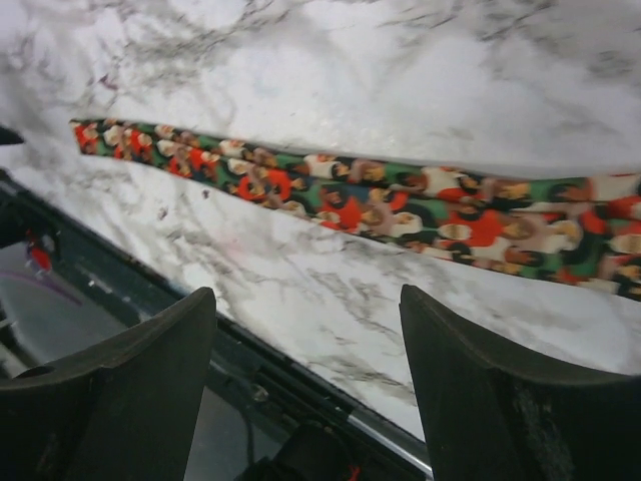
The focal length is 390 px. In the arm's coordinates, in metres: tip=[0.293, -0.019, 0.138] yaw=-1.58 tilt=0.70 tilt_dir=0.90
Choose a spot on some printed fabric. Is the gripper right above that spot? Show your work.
Printed fabric: at (566, 230)
Going straight down, the gripper lands at: (419, 201)
Gap right in the picture: about 0.078 m
Gap up in the picture: about 0.001 m
Picture right, in the arm's axes = (cos(yaw), sin(yaw)) = (cos(-1.58), sin(-1.58)) = (-0.009, -1.000)
Picture up, in the arm's axes = (-sin(yaw), cos(yaw)) = (1.000, -0.009)
Move = gap right * picture right + gap up * picture up = 0.078 * (-0.009, -1.000) + 0.001 * (1.000, -0.009) = (0.000, -0.078) m
Target = tip + move = (0.293, -0.019) + (0.000, -0.078) = (0.293, -0.097) m
Distance to move = sqrt(0.000^2 + (-0.078)^2) = 0.078 m
Lined up (within 0.02 m)? 0.078 >= 0.02, so no
